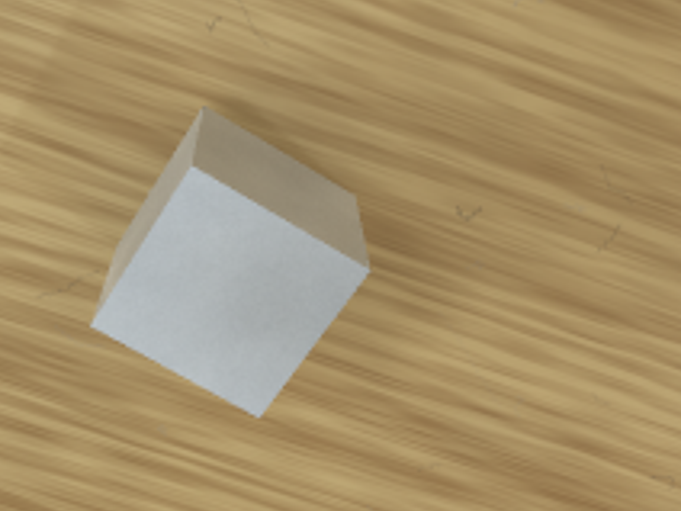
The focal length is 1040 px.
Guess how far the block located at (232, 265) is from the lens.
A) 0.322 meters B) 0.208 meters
B
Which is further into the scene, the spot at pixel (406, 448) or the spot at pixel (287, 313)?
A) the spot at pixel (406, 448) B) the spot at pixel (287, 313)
A
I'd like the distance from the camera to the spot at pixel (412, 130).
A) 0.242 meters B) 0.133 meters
A
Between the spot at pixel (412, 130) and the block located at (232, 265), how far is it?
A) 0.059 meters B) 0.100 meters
A
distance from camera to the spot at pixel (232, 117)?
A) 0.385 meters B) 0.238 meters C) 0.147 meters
B
